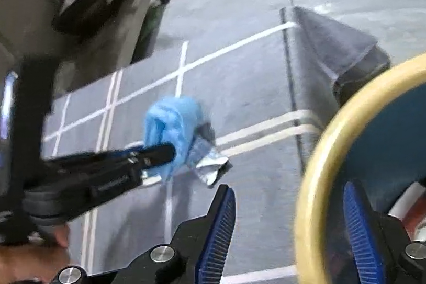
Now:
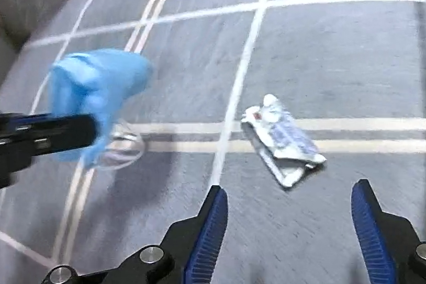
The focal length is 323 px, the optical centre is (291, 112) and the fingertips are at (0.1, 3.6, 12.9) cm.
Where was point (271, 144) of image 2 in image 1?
[195, 161]
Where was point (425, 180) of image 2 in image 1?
[297, 154]
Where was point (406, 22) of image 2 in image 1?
[276, 48]
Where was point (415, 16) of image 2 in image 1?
[282, 41]
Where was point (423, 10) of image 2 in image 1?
[287, 34]
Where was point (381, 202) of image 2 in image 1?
[270, 177]
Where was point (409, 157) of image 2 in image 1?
[284, 141]
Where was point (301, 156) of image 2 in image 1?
[211, 162]
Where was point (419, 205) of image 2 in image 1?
[296, 173]
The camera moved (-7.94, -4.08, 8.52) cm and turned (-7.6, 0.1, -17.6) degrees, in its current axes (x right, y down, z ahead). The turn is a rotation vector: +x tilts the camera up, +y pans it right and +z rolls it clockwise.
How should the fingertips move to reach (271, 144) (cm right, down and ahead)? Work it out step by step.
Match in image 1: (195, 161)
Lens distortion: too large to triangulate
Depth ≈ 20.0 cm
Right of the camera = (x − centre x) × depth ÷ focal length = (271 − 291) × 20.0 ÷ 323 = -1.2 cm
Down from the camera = (y − centre y) × depth ÷ focal length = (144 − 112) × 20.0 ÷ 323 = 2.0 cm
From the fingertips = (right, down, depth) − fingertips = (-1.2, 2.0, 20.0) − (0.1, 3.6, 12.9) = (-1.3, -1.6, 7.1) cm
Between the fingers? no
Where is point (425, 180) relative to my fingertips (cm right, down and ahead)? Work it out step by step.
Match in image 1: (297, 154)
Lens distortion: too large to triangulate
Depth ≈ 17.7 cm
Right of the camera ≈ 7.9 cm
Down from the camera ≈ 4.1 cm
From the fingertips = (right, down, depth) − fingertips = (7.9, 4.1, 17.7) − (0.1, 3.6, 12.9) = (7.8, 0.5, 4.8) cm
Between the fingers? no
